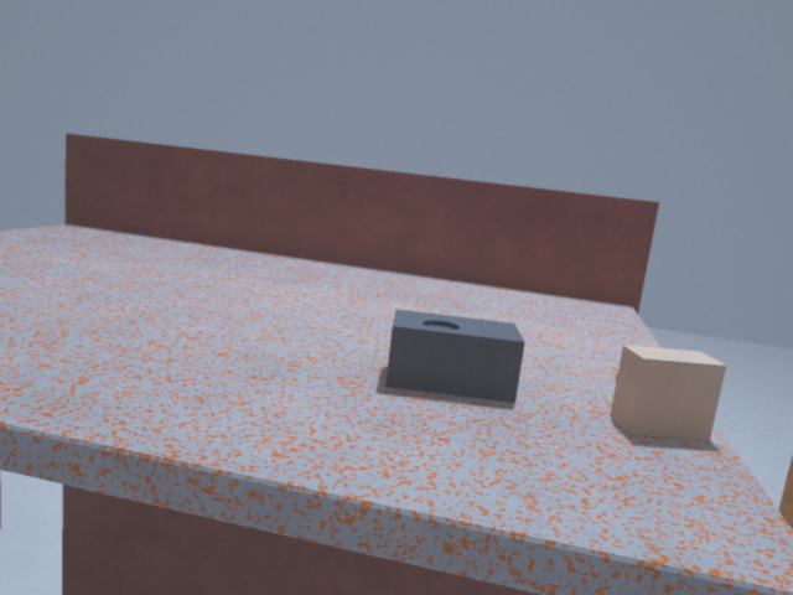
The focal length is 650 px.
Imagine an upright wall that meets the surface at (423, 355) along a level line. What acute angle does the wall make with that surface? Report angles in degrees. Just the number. 0
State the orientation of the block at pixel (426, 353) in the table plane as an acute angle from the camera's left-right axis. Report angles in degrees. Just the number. 3
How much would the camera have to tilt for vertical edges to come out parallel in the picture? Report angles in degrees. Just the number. 12
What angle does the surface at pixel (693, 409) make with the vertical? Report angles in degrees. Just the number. 0
